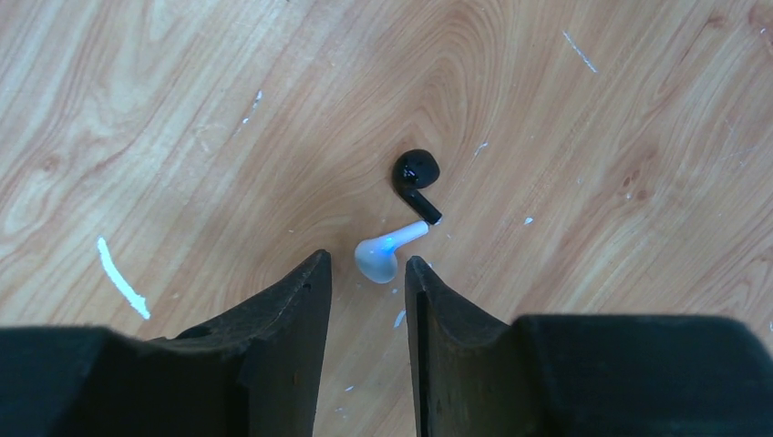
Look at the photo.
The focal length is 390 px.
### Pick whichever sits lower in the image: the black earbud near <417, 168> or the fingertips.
the fingertips

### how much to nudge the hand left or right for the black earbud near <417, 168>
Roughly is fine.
right 2 cm

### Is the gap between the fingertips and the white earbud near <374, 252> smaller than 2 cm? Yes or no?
yes

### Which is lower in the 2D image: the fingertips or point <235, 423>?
point <235, 423>

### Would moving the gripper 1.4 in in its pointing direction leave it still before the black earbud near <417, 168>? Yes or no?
no

